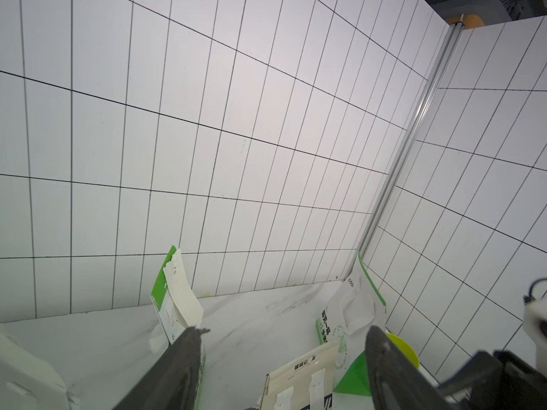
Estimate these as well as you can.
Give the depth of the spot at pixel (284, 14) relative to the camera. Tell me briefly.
Maybe 51cm.
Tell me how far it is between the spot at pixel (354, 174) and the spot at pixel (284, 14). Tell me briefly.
Somewhere around 50cm.
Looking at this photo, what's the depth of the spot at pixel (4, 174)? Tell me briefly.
The depth is 41cm.
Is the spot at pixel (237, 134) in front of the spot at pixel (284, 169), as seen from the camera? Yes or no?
Yes.
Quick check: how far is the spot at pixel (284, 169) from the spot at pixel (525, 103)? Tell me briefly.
Straight line: 64cm.
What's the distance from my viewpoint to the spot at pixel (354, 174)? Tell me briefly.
Somewhere near 81cm.
